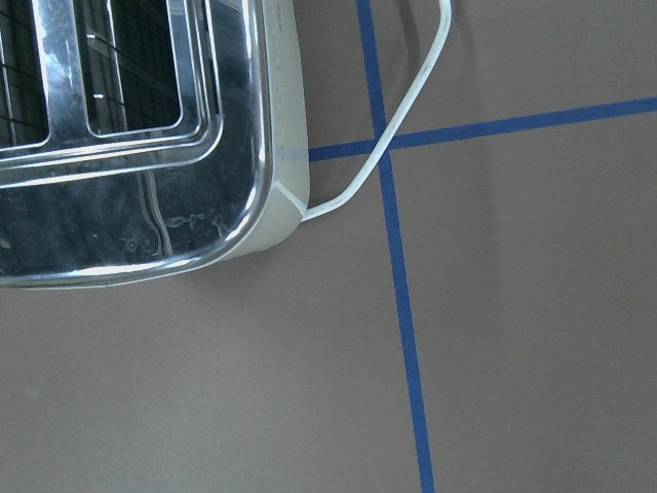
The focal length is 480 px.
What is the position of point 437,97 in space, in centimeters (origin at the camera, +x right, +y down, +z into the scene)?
(8.1, -11.3, 35.5)

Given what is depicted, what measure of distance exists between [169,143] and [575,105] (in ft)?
0.985

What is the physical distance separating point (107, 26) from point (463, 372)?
32.0cm

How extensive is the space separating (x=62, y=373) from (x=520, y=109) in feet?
1.361

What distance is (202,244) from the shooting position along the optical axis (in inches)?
7.29

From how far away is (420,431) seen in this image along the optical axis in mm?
371

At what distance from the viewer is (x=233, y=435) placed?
1.251ft

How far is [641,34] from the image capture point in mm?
343

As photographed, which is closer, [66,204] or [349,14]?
[66,204]

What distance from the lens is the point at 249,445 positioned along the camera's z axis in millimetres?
381

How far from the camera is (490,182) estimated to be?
1.168ft

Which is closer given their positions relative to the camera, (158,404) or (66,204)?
(66,204)

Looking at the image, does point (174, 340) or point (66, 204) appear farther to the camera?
point (174, 340)

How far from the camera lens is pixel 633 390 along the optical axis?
0.358 metres

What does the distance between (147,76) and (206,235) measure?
0.406ft

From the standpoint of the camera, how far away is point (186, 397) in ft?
1.254

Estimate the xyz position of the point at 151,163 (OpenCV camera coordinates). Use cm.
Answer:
(-6.8, -3.2, 18.2)

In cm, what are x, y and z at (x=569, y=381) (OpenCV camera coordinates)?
(18.3, 10.1, 36.1)

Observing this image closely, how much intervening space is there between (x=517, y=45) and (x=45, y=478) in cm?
50.8

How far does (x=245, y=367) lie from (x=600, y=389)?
272 millimetres

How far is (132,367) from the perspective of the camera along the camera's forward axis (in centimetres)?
38.3
